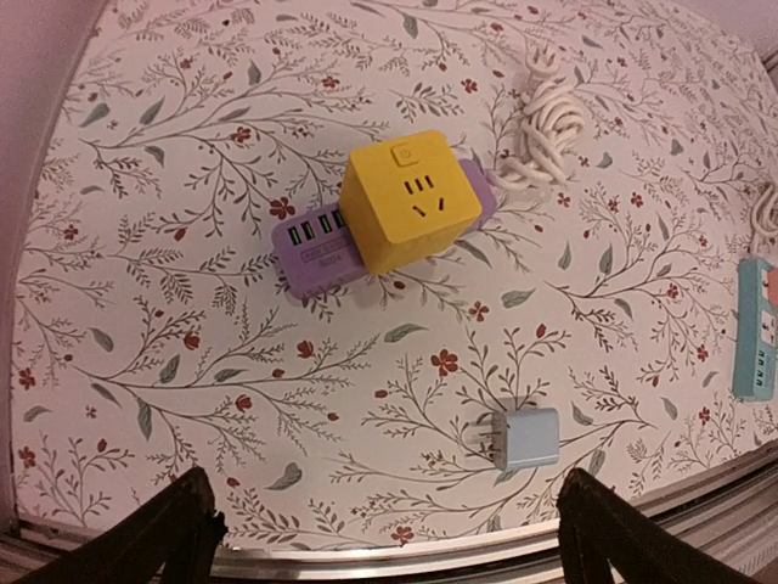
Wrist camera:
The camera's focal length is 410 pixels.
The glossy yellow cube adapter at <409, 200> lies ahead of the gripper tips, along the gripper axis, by 15.1 cm.
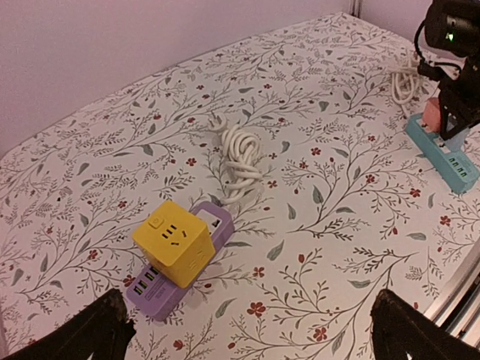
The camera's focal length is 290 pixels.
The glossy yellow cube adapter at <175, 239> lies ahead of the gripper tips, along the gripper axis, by 14.8 cm.
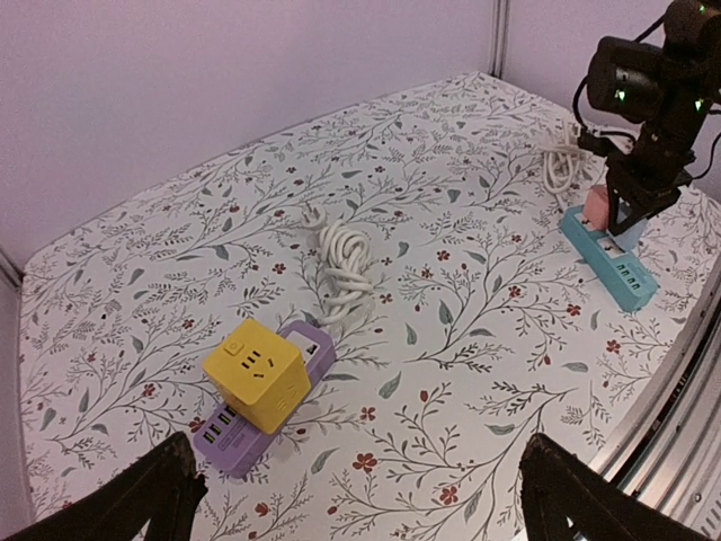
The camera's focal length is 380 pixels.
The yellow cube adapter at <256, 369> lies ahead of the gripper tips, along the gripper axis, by 14.9 cm.
